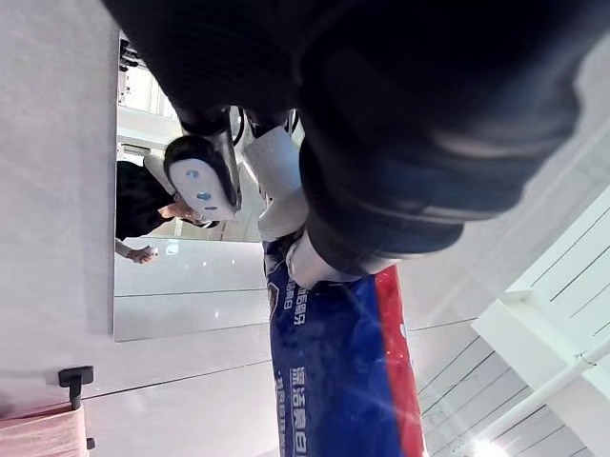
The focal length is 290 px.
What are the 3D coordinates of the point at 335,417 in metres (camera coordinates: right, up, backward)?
(0.006, -0.048, -0.078)

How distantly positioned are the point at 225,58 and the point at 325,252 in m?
0.053

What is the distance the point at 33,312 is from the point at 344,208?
56.7cm

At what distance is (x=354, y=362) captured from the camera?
0.263 ft

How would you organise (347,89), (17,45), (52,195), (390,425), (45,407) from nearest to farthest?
(347,89) < (390,425) < (17,45) < (52,195) < (45,407)

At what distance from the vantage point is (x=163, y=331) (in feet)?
1.926

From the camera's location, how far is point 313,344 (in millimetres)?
87

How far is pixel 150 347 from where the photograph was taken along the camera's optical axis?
1.932 ft

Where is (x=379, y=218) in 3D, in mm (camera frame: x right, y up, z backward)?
(15, 5, -65)

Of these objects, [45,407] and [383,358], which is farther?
[45,407]

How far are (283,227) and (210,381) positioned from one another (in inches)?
32.12

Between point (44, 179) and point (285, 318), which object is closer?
point (285, 318)

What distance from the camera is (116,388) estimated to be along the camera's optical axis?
0.618 meters

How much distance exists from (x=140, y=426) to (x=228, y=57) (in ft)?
3.194

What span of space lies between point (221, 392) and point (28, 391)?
0.447 m

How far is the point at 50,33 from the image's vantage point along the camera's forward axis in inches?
10.49

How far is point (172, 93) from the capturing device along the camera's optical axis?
76mm

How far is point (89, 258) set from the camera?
0.422 metres

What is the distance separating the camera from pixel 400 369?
0.261ft

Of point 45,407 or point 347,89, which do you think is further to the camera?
point 45,407

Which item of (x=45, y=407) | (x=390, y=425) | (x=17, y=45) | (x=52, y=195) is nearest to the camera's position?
(x=390, y=425)

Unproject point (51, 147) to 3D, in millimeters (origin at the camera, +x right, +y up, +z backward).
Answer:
(-294, 104, -323)
